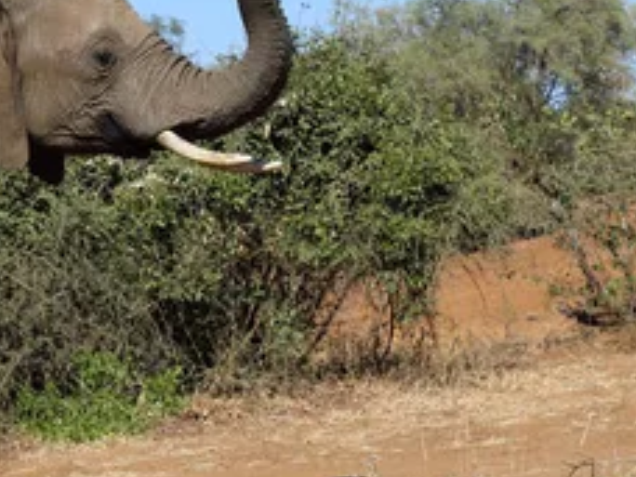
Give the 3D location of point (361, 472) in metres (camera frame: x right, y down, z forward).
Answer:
(0.24, 1.31, 11.51)

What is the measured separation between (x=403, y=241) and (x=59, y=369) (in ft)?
8.49

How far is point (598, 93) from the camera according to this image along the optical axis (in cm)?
3959

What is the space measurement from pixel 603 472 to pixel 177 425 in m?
4.14

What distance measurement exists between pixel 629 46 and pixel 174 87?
32.6m

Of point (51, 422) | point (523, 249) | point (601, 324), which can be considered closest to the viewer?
point (51, 422)

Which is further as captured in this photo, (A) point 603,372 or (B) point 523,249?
(B) point 523,249

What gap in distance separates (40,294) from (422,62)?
64.5ft

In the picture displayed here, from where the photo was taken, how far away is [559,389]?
1427 cm

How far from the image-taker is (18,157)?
30.8 feet

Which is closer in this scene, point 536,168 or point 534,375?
point 534,375

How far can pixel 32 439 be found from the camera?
13590mm

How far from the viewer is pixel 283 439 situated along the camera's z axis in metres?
13.1

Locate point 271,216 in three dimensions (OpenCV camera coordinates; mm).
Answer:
(-325, -157, 14328)

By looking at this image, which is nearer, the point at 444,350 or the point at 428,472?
the point at 428,472

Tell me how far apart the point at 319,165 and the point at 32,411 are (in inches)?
104

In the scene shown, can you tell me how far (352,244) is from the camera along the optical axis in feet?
46.9

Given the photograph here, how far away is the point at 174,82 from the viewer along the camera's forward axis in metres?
9.27

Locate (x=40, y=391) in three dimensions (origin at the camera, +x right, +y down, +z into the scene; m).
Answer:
(-1.96, 1.09, 14.32)

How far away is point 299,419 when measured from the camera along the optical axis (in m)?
13.7

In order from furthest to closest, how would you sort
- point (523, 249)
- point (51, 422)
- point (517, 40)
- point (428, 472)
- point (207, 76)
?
point (517, 40) → point (523, 249) → point (51, 422) → point (428, 472) → point (207, 76)

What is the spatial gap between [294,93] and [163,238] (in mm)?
1405

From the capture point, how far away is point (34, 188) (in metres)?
14.5
